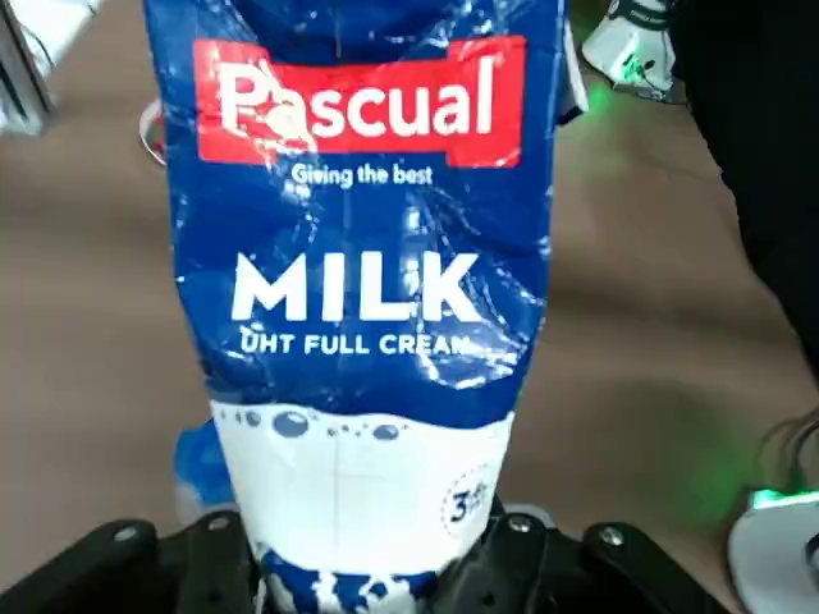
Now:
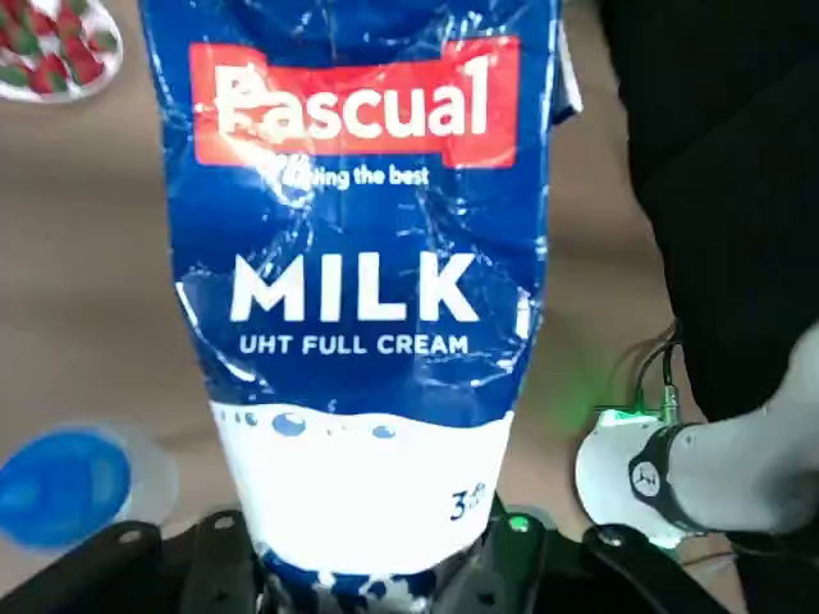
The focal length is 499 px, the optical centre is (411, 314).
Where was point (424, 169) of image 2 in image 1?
moved
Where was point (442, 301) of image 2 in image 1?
moved
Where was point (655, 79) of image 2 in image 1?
[762, 163]
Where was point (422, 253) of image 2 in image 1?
moved
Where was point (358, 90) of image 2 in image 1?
moved
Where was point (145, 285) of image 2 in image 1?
hidden
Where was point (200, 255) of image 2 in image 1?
on the gripper
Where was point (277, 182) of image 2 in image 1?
moved
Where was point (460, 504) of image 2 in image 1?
moved
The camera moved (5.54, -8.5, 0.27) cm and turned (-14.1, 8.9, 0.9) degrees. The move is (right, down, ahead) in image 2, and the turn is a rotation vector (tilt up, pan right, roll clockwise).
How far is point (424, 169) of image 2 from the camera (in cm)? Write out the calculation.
Same point in image 1: it moved, so can't triangulate
Depth ~ 7.2 cm
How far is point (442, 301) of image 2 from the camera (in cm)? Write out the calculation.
Same point in image 1: it moved, so can't triangulate
Depth ~ 7.5 cm
